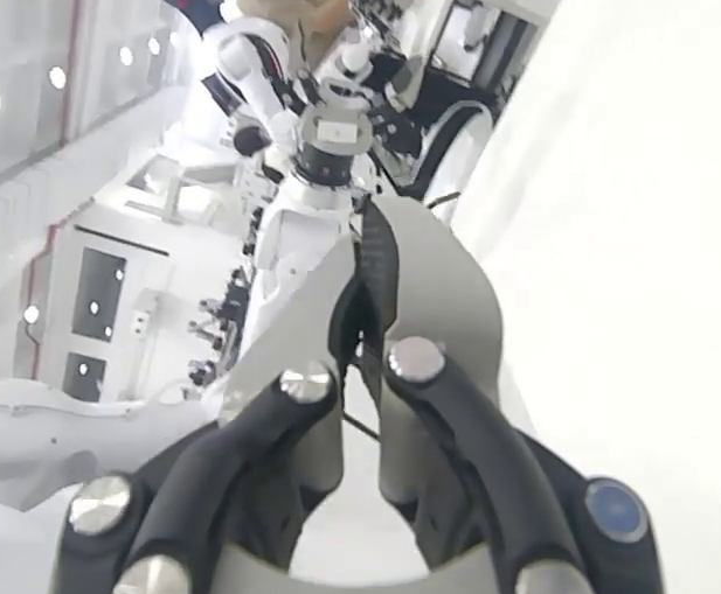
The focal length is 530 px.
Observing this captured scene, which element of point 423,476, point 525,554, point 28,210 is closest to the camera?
point 525,554

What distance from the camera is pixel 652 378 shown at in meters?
0.314

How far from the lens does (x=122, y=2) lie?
4.755 metres

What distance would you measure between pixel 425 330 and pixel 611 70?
427mm

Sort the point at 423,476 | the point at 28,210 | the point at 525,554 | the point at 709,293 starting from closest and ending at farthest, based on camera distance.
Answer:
the point at 525,554, the point at 423,476, the point at 709,293, the point at 28,210

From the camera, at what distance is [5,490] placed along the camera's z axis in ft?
1.782

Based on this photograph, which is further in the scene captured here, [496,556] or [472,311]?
[472,311]

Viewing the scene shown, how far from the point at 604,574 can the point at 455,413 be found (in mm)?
27

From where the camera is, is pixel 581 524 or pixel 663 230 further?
pixel 663 230

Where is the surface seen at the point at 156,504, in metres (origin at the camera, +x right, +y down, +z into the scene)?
(-0.026, 0.027, 0.075)

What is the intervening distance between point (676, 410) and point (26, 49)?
17.026 ft

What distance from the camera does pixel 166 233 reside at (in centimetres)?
513.2

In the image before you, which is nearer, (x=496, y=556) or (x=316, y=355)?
(x=496, y=556)

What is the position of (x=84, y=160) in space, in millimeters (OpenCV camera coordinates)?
(-2487, -1285, 4823)

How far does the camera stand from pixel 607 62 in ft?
1.384

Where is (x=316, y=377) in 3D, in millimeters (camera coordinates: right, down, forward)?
(-7, 13, 90)

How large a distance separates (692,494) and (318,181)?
1.336 feet

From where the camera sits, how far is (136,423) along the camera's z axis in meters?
0.632

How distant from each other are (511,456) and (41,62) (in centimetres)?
539.8

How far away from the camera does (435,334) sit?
9.9cm

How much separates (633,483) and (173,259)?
5283 mm

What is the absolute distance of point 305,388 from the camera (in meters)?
0.088

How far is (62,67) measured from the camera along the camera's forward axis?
178.82 inches
